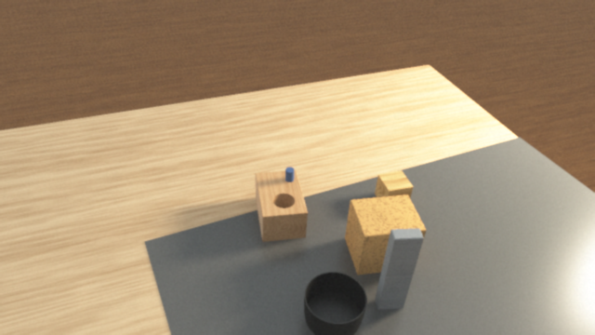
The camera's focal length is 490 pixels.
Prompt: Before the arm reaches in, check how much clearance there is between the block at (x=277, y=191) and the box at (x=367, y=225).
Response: 4.8 cm

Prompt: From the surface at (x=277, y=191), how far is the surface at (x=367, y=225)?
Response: 12.6 cm

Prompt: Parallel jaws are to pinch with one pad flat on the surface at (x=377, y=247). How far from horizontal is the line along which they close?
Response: 0°

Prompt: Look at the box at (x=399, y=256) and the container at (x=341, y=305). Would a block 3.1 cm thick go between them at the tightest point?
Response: No

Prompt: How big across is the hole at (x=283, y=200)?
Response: 2.6 cm

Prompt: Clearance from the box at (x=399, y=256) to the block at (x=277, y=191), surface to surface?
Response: 11.4 cm

